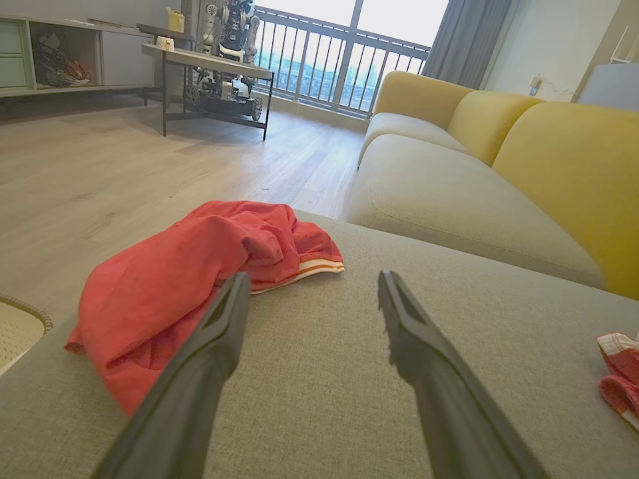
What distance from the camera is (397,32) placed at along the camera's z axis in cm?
353.8

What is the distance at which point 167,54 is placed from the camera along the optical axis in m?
1.777

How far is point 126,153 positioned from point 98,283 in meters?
1.639

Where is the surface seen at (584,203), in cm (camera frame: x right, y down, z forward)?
(73.0, -9.9, 89.6)

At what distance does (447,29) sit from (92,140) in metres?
3.306

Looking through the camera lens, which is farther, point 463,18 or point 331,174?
point 463,18

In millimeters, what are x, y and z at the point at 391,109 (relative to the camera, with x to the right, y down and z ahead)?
(618, -1116, 2840)

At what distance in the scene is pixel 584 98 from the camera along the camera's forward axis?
1.592 meters

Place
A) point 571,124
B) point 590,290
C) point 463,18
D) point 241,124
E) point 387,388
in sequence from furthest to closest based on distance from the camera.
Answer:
point 463,18 → point 241,124 → point 571,124 → point 590,290 → point 387,388

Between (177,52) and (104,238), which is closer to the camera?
(104,238)

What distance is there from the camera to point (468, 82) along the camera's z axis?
11.070 ft

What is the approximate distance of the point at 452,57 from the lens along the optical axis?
3331 mm

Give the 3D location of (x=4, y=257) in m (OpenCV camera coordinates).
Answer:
(-0.837, 0.048, 0.813)

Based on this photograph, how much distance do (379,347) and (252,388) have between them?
4.48 inches

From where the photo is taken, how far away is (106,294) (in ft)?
0.766

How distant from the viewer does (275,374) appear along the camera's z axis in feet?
0.777

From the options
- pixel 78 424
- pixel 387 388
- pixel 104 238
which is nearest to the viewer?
pixel 78 424

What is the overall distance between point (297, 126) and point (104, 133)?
174.5 cm

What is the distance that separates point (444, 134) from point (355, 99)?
201.5 cm

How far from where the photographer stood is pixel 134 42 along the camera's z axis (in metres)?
2.202

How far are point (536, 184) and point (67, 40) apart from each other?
269.6 cm

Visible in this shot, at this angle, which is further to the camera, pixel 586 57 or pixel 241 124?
pixel 241 124

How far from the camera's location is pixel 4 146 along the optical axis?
137.3cm
